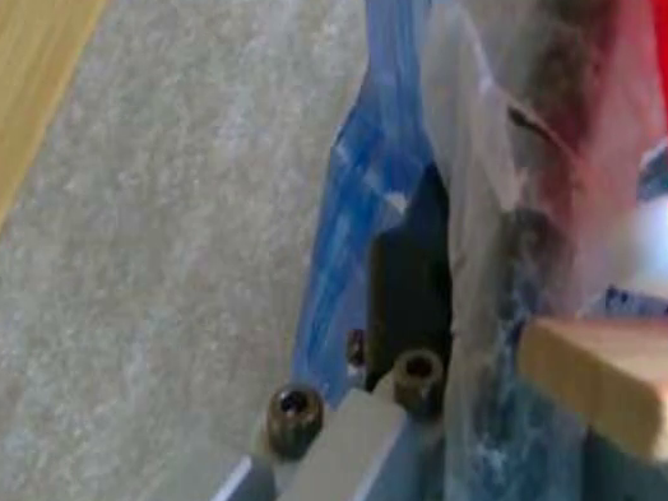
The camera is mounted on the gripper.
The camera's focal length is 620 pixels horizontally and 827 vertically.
[INFO] the point at 55,36 observed depth: 42.7cm
[INFO] the point at 316,491 camera range: 8.4cm
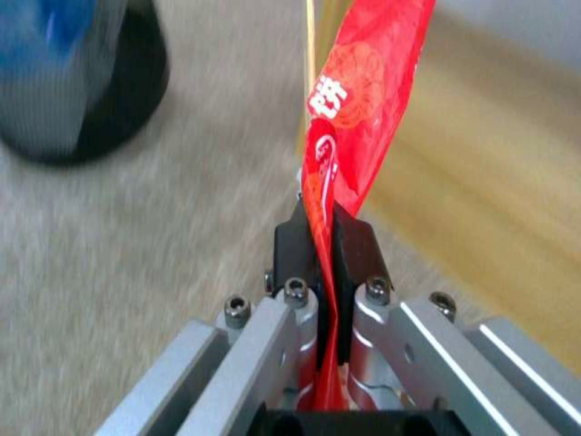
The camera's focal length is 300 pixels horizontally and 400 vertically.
[INFO] the red wrapper at 351,103 observed depth: 12.5cm
[INFO] the point at 288,159 camera range: 38.3cm
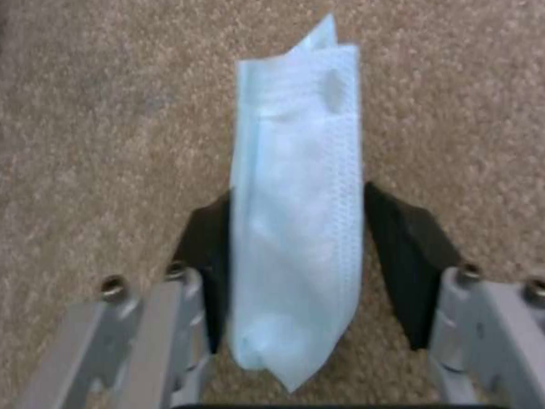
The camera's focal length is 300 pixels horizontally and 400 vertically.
[INFO] the point at 542,300 observed depth: 6.9cm
[INFO] the point at 463,335 camera range: 7.5cm
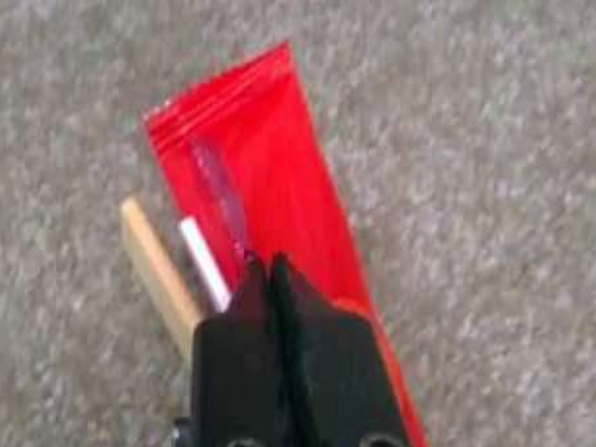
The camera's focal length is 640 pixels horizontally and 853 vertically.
[INFO] the point at 134,321 observed depth: 15.1cm
[INFO] the point at 526,273 camera range: 18.5cm
